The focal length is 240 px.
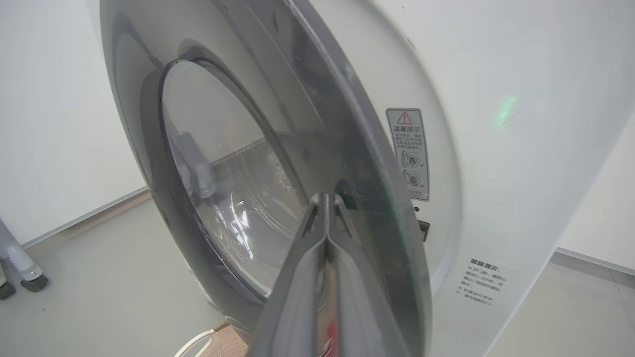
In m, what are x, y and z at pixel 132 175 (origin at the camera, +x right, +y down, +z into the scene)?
(-0.723, -0.093, 0.945)

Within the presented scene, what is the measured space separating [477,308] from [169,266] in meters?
0.838

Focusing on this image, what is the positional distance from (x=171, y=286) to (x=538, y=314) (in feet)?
3.128

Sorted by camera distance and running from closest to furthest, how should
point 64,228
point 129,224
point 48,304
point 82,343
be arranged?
point 82,343 < point 48,304 < point 64,228 < point 129,224

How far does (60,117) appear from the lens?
2.378ft

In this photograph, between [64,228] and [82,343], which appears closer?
[82,343]

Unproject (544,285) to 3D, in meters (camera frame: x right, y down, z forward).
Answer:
(0.601, 0.226, 0.609)

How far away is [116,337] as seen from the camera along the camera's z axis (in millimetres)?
568

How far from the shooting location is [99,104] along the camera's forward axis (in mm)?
806

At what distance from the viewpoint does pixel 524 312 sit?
1.820 ft

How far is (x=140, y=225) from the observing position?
37.97 inches

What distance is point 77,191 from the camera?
79.9 cm

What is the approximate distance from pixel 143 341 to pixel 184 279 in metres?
0.186

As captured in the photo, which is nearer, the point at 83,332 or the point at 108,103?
the point at 83,332

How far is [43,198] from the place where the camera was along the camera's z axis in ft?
2.384

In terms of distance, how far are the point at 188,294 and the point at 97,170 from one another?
1.925 ft

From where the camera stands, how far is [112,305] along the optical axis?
649mm

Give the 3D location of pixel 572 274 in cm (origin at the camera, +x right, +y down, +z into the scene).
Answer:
(70.6, 20.8, 62.8)

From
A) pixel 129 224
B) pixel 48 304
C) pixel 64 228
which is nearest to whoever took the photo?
pixel 48 304

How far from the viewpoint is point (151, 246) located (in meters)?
0.858

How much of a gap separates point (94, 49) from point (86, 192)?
47.9 centimetres

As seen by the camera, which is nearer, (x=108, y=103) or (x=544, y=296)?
(x=544, y=296)

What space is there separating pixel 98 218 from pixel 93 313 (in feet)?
1.312
